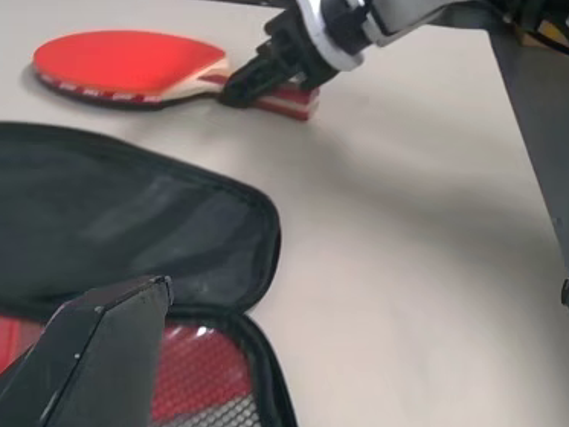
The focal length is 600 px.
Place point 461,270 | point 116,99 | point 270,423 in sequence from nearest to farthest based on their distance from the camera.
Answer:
point 270,423 → point 461,270 → point 116,99

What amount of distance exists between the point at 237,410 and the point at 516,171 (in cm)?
29.7

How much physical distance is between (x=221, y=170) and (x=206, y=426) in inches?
8.24

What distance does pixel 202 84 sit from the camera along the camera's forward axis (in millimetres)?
507

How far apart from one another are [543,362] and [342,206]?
160mm

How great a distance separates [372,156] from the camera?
0.454 meters

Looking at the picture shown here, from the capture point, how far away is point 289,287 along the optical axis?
329 millimetres

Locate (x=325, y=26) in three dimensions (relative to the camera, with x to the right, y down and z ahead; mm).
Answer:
(29, -127, 419)

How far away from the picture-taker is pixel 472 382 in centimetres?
28.4

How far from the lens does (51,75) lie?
50.9cm

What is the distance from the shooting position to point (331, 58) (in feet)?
1.413

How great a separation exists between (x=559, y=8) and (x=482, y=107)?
8.10 inches

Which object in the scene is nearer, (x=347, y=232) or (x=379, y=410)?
(x=379, y=410)

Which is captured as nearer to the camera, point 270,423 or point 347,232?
point 270,423

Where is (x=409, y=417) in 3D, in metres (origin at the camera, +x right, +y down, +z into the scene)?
(0.056, 0.092, 0.265)

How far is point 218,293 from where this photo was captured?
1.033 ft

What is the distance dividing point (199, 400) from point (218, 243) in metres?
0.108

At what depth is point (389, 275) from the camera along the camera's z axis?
0.344m

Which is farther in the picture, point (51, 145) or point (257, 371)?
point (51, 145)

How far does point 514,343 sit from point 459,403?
2.12 inches

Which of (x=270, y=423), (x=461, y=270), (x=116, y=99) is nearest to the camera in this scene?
(x=270, y=423)

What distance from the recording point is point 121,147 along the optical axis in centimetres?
41.9

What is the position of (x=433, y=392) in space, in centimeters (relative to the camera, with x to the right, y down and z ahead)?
(7.0, 8.4, 27.7)
